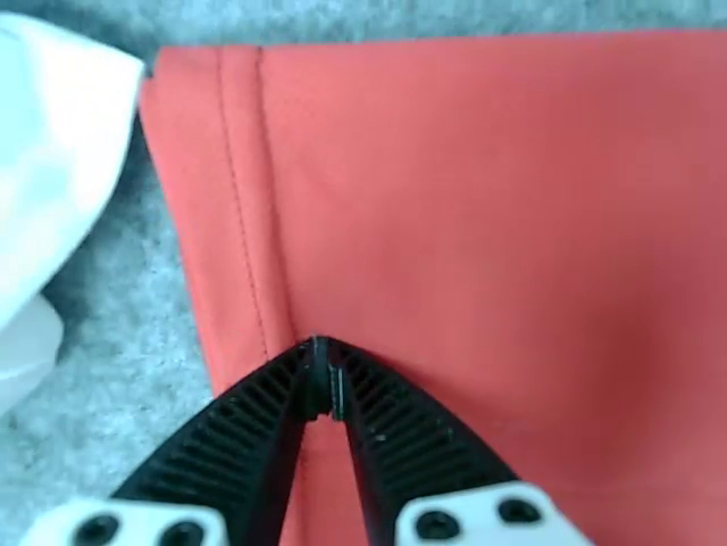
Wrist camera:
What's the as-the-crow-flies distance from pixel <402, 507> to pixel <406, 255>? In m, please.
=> about 0.051 m
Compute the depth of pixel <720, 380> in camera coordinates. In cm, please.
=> about 11.6 cm
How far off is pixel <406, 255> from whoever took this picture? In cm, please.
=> about 11.2 cm
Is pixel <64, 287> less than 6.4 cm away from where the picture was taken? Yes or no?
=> no
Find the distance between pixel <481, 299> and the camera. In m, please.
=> about 0.113 m
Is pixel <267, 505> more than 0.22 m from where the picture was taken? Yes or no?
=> no
